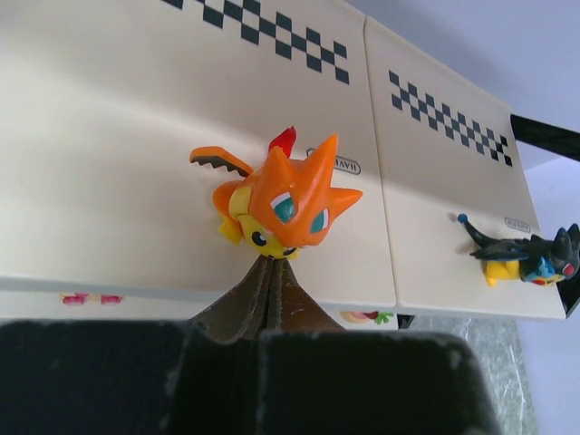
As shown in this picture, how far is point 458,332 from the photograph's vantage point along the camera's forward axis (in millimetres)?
605

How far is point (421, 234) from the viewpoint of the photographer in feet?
0.822

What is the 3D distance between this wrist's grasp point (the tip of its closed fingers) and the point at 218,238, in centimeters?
3.3

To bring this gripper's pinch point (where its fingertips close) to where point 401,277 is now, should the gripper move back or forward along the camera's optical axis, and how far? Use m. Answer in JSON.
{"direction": "forward", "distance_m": 0.075}

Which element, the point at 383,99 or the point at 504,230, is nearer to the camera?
the point at 383,99

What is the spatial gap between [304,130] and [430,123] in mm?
145

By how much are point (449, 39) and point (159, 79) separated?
47.4 centimetres

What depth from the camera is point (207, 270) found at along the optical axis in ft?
0.522

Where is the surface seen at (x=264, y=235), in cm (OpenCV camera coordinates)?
(-0.9, 0.5, 12.5)

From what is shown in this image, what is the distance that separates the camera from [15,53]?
0.143 metres

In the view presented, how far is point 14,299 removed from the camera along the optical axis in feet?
0.912

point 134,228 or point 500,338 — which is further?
point 500,338

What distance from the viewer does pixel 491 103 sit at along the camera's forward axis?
0.392 meters

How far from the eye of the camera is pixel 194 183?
169 mm

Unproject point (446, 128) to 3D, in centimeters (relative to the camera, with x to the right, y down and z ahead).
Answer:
(14.4, -8.3, 32.2)

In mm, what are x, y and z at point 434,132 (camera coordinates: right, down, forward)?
(127, -76, 307)

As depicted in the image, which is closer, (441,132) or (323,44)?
(323,44)

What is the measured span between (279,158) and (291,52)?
0.148m

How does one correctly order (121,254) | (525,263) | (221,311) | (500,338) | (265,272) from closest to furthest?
1. (221,311)
2. (265,272)
3. (121,254)
4. (525,263)
5. (500,338)

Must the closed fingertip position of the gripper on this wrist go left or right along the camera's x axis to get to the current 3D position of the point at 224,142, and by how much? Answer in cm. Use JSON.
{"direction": "left", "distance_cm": 2.8}

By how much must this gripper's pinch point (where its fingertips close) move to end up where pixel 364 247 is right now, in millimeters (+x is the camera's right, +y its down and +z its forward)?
(52, -1, 67)

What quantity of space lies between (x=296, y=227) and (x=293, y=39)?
17.8 cm

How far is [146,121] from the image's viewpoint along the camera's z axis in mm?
166

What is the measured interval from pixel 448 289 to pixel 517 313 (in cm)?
9.0

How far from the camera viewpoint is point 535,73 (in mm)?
550

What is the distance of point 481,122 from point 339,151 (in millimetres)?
223

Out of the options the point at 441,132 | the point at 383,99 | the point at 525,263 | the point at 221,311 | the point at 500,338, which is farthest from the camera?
the point at 500,338
